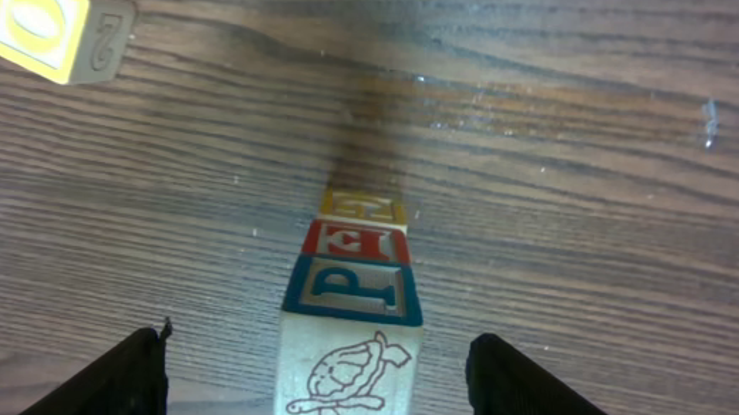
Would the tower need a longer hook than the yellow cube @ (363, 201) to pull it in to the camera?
no
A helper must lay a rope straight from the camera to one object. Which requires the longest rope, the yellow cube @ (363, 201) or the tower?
the yellow cube
